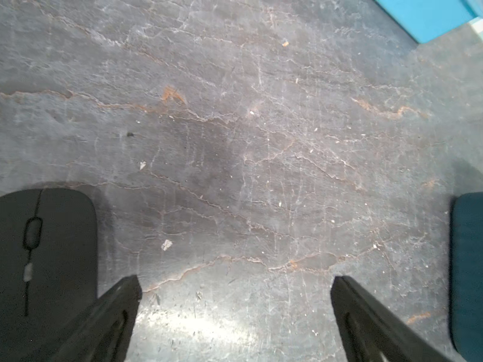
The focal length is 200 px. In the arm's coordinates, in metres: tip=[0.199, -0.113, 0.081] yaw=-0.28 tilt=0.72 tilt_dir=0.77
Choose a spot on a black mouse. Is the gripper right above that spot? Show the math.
Black mouse: pixel (29, 269)
Where the gripper would land: (196, 255)
Offset right in the picture ≈ -0.094 m
Offset up in the picture ≈ 0.007 m (as if seen from straight overhead; perspective puts the point's pixel below the landing spot)
Picture right, in the arm's axes = (cos(yaw), sin(yaw)) = (cos(-0.28), sin(-0.28)) = (0.961, -0.276)
Picture up, in the arm's axes = (-sin(yaw), cos(yaw)) = (0.276, 0.961)
Move = offset right × picture right + offset up × picture up = -0.094 × (0.961, -0.276) + 0.007 × (0.276, 0.961) = (-0.088, 0.033) m
New position = tip + move = (0.199, -0.113) + (-0.088, 0.033) = (0.111, -0.080) m
Distance to move = √((-0.088)² + 0.033²) = 0.094 m
Lined up (within 0.02 m)? 0.094 ≥ 0.02, so no
